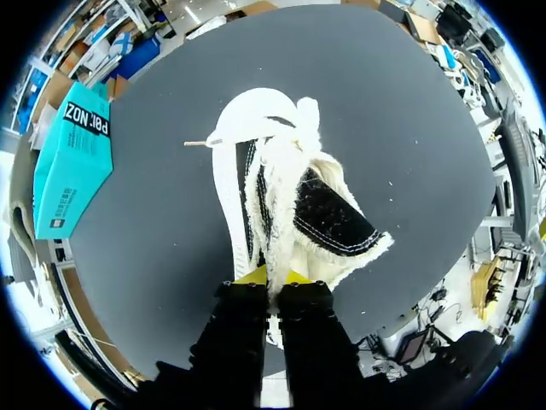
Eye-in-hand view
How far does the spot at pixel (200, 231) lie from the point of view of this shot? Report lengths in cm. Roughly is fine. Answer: 23
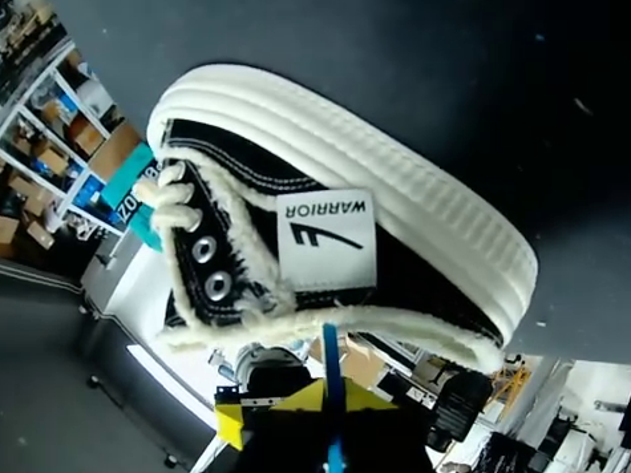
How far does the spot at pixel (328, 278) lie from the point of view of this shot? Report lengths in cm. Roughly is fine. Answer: 10
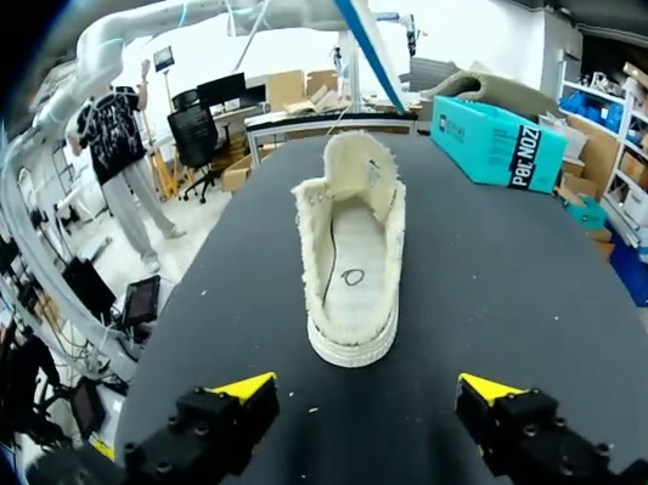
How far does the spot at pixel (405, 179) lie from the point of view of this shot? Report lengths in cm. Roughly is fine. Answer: 46
